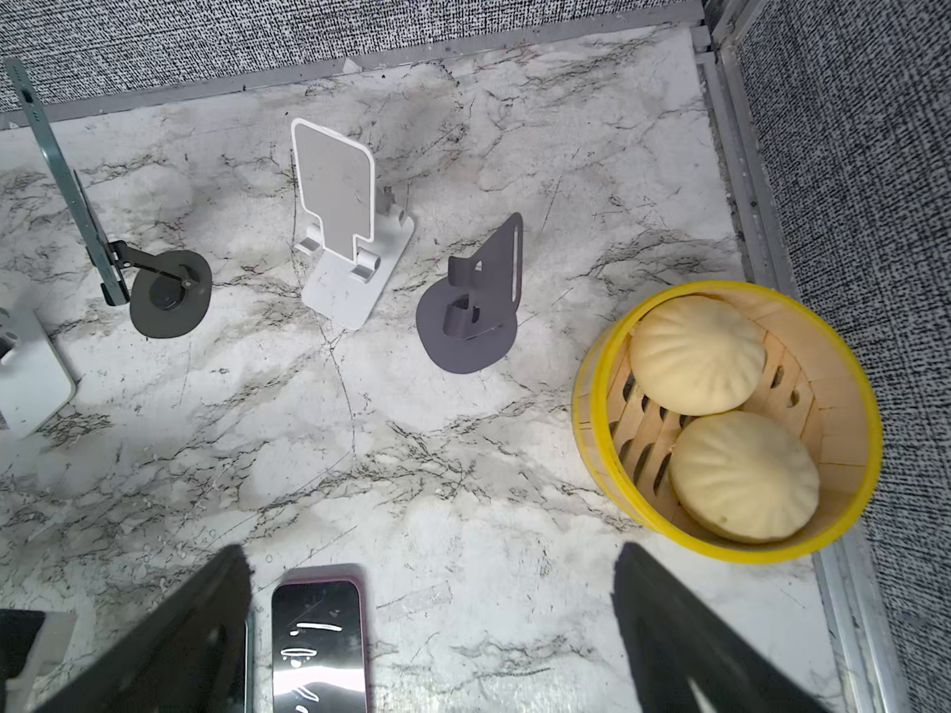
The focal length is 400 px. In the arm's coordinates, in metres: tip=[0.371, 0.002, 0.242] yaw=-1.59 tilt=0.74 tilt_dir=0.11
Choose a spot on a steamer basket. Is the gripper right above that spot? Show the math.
Steamer basket: pixel (844, 425)
Where the gripper would land: (456, 490)
Offset right in the image ≈ 0.245 m
Offset up in the image ≈ 0.041 m
Image right, in the arm's axes = (cos(yaw), sin(yaw)) = (cos(-1.59), sin(-1.59)) = (-0.019, -1.000)
Image up, in the arm's axes = (-sin(yaw), cos(yaw)) = (1.000, -0.019)
Move = offset right * image right + offset up * image up = 0.245 * (-0.019, -1.000) + 0.041 * (1.000, -0.019) = (0.036, -0.246) m
Target = tip + move = (0.371, 0.002) + (0.036, -0.246) = (0.407, -0.244) m
Length of the move = sqrt(0.036^2 + (-0.246)^2) = 0.249 m
Lined up (within 0.02 m)? 0.249 >= 0.02, so no
